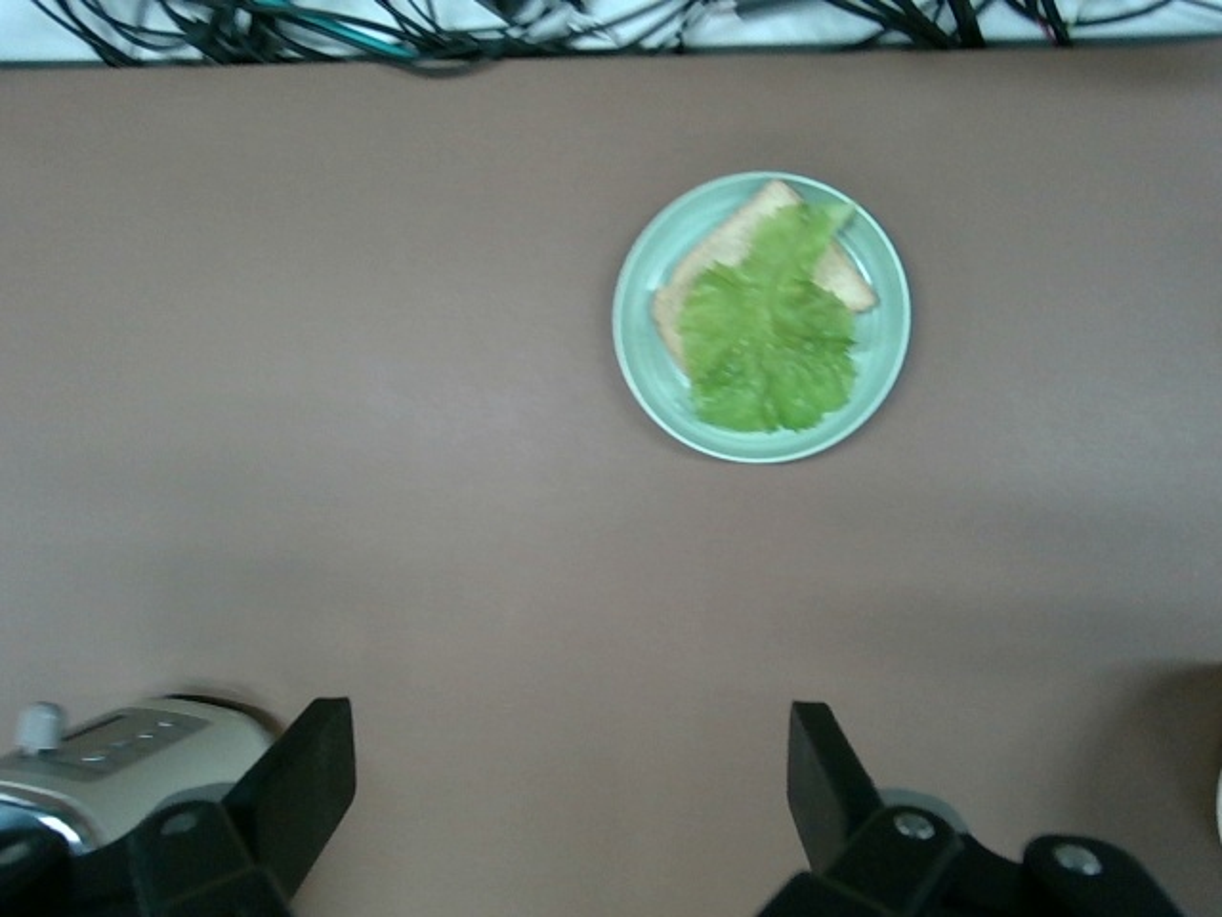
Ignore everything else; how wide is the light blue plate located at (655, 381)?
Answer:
20cm.
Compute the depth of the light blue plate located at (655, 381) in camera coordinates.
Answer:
53cm.
